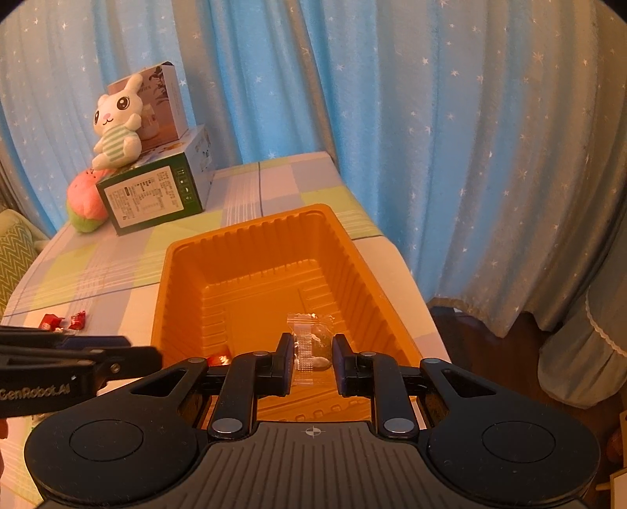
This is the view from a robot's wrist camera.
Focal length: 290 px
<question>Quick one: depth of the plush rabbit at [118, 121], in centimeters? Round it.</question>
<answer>41</answer>
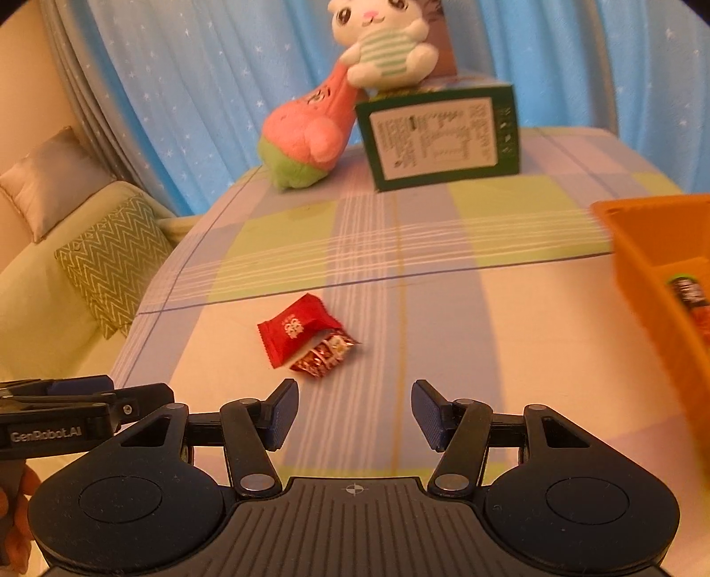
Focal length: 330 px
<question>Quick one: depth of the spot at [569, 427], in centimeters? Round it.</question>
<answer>7</answer>
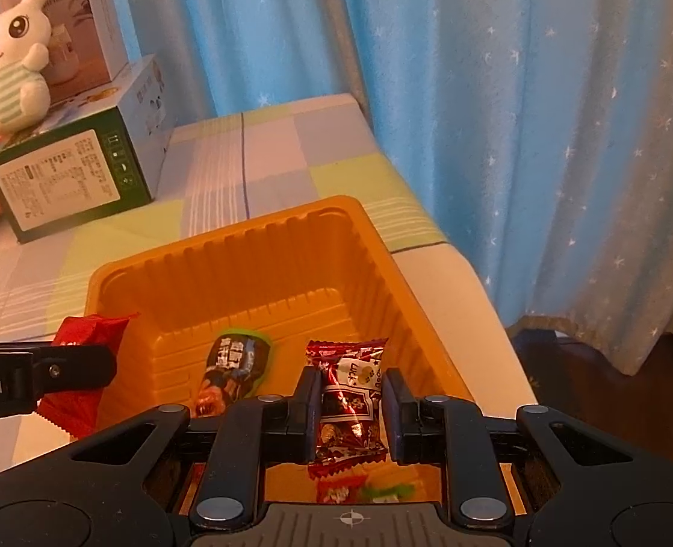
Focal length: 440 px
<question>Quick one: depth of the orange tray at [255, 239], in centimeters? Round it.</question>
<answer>33</answer>
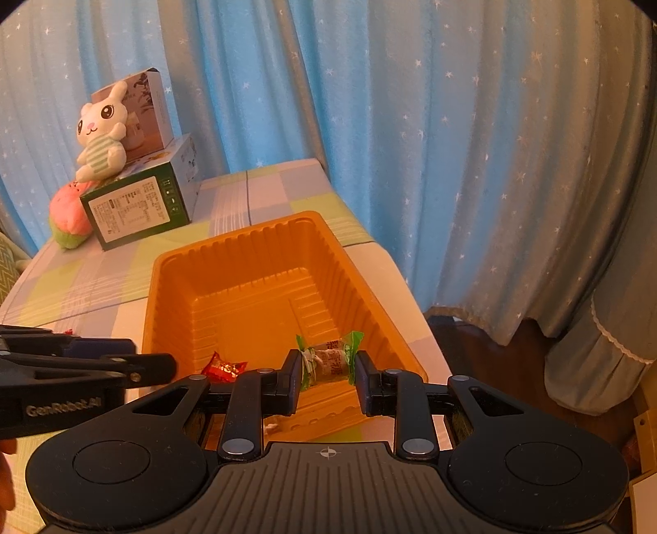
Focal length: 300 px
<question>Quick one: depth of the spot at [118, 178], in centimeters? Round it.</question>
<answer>43</answer>
